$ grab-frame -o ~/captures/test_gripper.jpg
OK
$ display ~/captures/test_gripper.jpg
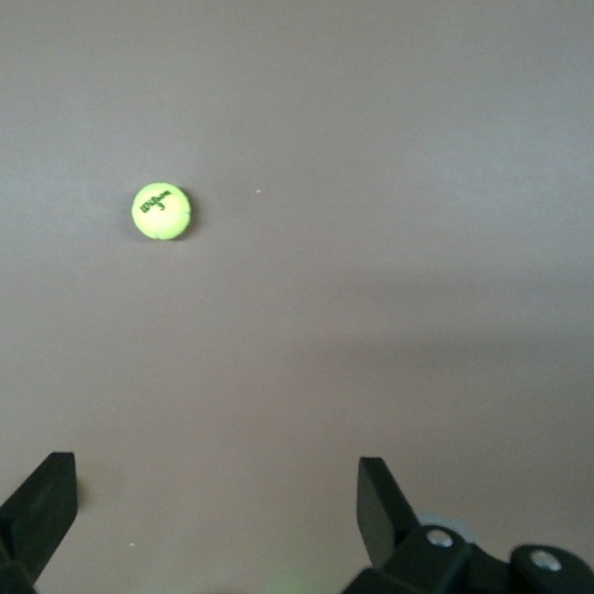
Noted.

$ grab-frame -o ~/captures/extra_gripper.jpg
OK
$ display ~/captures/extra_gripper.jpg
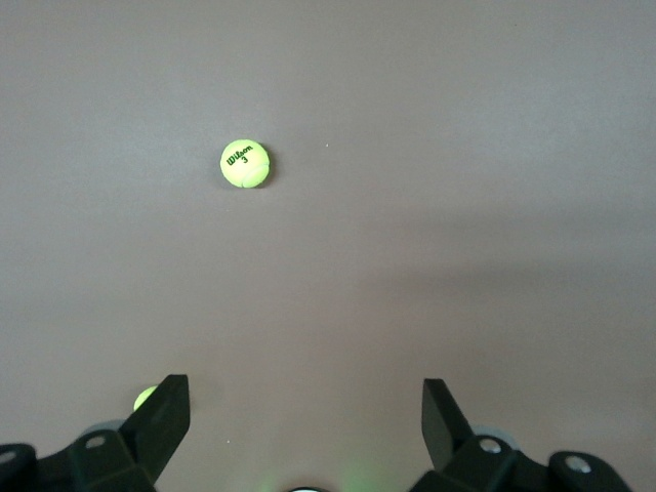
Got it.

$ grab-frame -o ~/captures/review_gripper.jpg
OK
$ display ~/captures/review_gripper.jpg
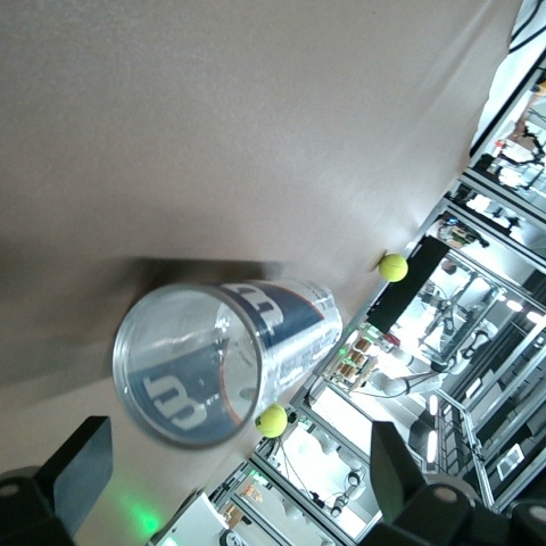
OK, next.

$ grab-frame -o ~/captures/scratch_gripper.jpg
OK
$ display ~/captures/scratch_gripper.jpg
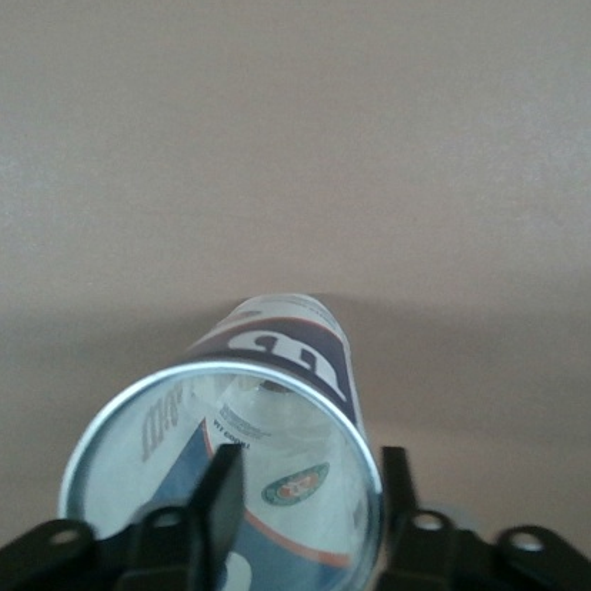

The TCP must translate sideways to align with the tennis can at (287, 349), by 0.4 in left.
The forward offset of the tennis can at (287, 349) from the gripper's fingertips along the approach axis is 1.1 in.
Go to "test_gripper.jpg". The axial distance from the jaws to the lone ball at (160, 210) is 16.2 in.
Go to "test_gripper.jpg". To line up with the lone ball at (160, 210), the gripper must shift left.
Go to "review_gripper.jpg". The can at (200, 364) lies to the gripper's left.
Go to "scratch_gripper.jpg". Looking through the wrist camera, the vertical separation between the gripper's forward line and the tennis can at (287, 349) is 1.6 in up.
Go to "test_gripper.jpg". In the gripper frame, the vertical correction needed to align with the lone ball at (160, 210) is 5.3 in up.
